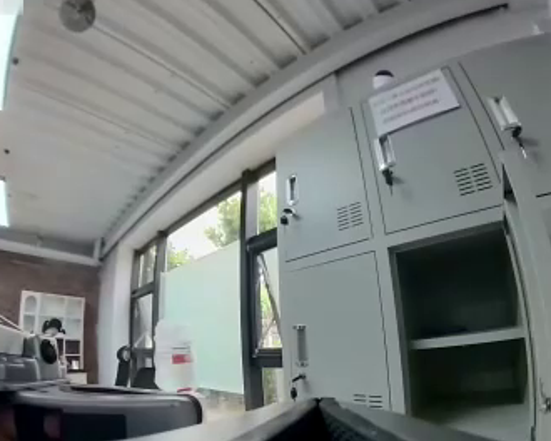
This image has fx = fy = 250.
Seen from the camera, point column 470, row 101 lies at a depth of 18.8 inches.
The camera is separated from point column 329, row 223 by 25.0 inches.
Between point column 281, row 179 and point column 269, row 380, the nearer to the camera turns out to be point column 281, row 179.
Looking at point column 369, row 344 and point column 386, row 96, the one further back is point column 386, row 96.
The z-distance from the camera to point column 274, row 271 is 71.5 inches.
